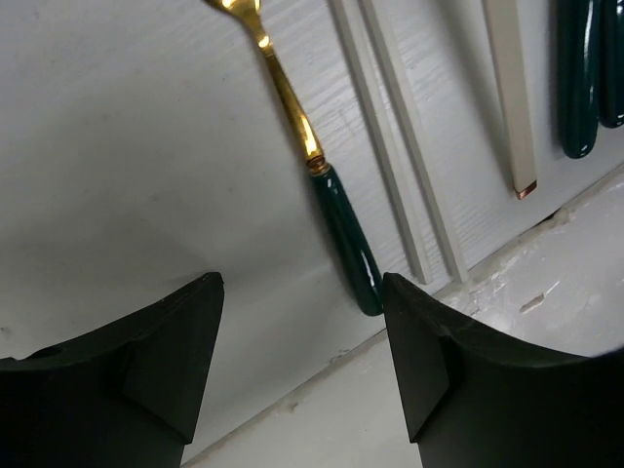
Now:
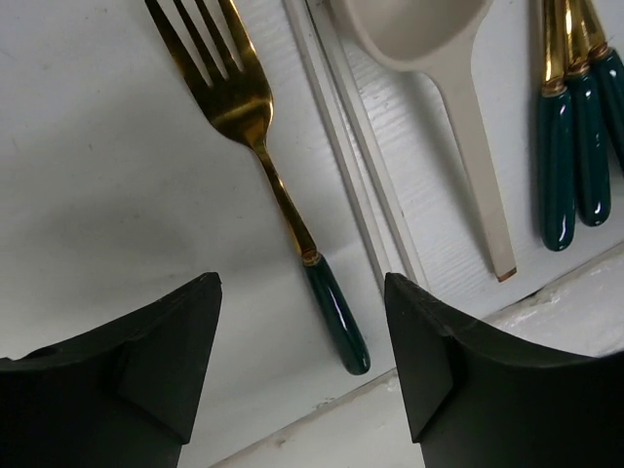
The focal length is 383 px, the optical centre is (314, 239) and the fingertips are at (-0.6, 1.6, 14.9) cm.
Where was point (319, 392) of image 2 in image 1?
[332, 344]
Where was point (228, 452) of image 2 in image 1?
[236, 423]
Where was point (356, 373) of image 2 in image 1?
[372, 315]
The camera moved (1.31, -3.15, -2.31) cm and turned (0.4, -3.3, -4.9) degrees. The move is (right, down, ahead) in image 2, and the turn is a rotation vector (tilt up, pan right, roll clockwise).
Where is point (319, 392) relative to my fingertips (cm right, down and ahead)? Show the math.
In image 1: (332, 344)
Lens distortion: small
Without the rotation = (332, 344) rotated by (-0.4, 3.3, 4.9) degrees = (345, 349)
Parallax in y = 349 - 392 = -43 px
Pixels from centre = 349 - 239 = 110 px
Depth = (focal length * move down - pixels from centre * move ahead) / parallax = (383 * (-3.15) - 110 * (-2.31)) / (-43) = (-1206.45 - (-254.1)) / (-43) = -952.35 / (-43) = 22.1 cm
Right of the camera = (x - centre x) * depth / focal length = (319 - 314) * 22.1 / 383 = 0.3 cm
Down from the camera = (y - centre y) * depth / focal length = (392 - 239) * 22.1 / 383 = 8.8 cm
From the fingertips = (right, down, depth) - fingertips = (0.3, 8.8, 22.1) - (-0.6, 1.6, 14.9) = (0.9, 7.2, 7.2) cm
Is that point where the fingertips would close? no
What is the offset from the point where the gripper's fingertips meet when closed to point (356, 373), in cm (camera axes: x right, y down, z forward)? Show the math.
In image 1: (372, 315)
Lens distortion: small
Without the rotation = (372, 315) rotated by (-0.4, 3.3, 4.9) degrees = (388, 324)
Parallax in y = 324 - 373 = -49 px
Pixels from centre = 324 - 239 = 85 px
Depth = (focal length * move down - pixels from centre * move ahead) / parallax = (383 * (-3.15) - 85 * (-2.31)) / (-49) = (-1206.45 - (-196.35)) / (-49) = -1010.1 / (-49) = 20.6 cm
Right of the camera = (x - centre x) * depth / focal length = (356 - 314) * 20.6 / 383 = 2.3 cm
Down from the camera = (y - centre y) * depth / focal length = (373 - 239) * 20.6 / 383 = 7.2 cm
From the fingertips = (right, down, depth) - fingertips = (2.3, 7.2, 20.6) - (-0.6, 1.6, 14.9) = (2.9, 5.6, 5.7) cm
Is that point where the fingertips would close? no
